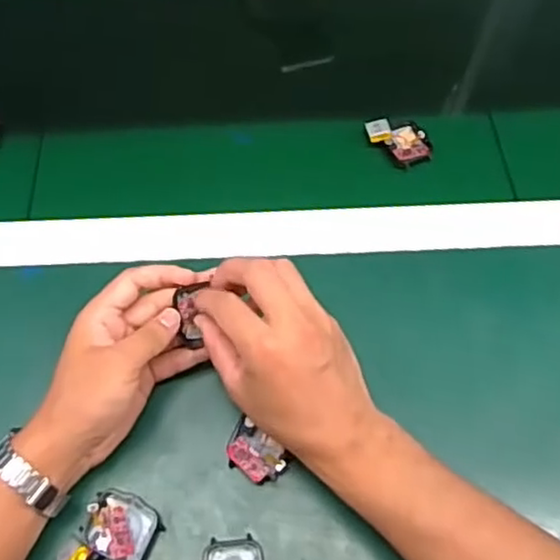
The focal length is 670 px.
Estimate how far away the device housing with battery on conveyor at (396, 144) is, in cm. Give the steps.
Edges: (365, 136), (432, 147)
Real span: about 6.0 cm
Span in the image = sqrt((432 - 365)^2 + (147 - 136)^2) = 68 px
Distance = focal length * real span / span in the image = 670 * 6.0 / 68 = 59.1 cm
